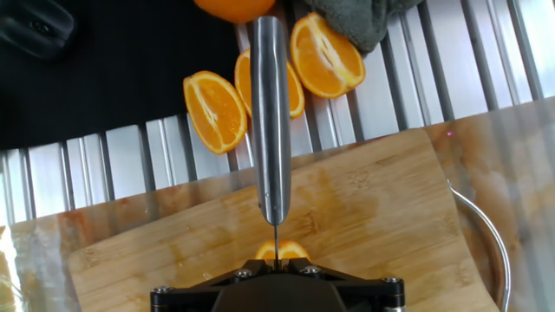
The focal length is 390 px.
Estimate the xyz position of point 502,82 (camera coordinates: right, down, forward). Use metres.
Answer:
(0.200, -0.071, 0.354)

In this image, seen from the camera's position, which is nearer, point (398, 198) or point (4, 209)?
point (398, 198)

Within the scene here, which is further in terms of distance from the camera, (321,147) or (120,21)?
(120,21)

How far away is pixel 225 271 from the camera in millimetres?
341

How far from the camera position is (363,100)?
0.36 meters

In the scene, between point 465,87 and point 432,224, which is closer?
point 432,224

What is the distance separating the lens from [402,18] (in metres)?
0.37

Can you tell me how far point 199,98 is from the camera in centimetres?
34.0

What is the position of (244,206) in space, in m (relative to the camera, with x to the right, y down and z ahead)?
(-0.033, 0.040, 0.346)

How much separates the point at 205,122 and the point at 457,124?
0.23 metres

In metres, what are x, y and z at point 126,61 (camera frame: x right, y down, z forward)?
(-0.151, -0.098, 0.382)

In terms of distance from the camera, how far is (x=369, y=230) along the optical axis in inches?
13.19

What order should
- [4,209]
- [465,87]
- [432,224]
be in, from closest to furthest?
[432,224], [465,87], [4,209]

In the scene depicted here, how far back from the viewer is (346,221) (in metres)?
0.34

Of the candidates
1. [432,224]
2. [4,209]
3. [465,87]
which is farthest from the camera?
[4,209]

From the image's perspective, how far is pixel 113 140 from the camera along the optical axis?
1.243ft

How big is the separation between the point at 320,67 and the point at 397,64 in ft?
0.26

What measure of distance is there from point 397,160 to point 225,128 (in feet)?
0.50

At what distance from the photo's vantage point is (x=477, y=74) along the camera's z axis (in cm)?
35.7

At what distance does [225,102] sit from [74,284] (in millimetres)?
210

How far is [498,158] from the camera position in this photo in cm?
34.8

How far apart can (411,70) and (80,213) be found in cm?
33.8

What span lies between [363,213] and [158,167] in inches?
7.69
